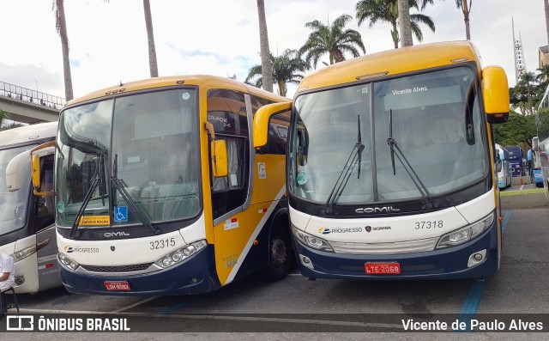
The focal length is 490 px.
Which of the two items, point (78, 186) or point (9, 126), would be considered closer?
point (78, 186)

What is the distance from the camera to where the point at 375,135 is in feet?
18.6

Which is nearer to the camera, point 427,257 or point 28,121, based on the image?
point 427,257

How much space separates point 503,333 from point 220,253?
3.22 metres

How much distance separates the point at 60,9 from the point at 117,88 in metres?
15.9

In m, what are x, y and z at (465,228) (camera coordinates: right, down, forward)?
(2.01, 0.61, 5.13)

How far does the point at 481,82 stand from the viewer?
5586 mm

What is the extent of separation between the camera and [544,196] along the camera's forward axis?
1506cm

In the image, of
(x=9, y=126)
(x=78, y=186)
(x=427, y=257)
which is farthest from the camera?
(x=9, y=126)

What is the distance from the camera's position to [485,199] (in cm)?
516

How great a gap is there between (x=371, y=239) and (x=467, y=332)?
51.9 inches

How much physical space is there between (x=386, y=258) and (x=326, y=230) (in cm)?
75

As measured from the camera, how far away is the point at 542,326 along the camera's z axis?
4.77m

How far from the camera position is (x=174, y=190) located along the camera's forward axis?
5.82 m

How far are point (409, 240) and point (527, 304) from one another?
159 cm

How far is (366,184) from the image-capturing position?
5.56 metres

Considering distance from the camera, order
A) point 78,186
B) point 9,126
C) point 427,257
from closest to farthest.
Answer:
point 427,257, point 78,186, point 9,126

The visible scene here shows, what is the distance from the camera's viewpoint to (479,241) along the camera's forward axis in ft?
16.9

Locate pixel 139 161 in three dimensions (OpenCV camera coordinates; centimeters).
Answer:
(-165, -10, 594)

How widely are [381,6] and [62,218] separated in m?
24.5

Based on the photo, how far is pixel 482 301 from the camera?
5730 mm

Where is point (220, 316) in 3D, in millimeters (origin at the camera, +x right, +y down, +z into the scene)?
(-677, 1842, 6148)
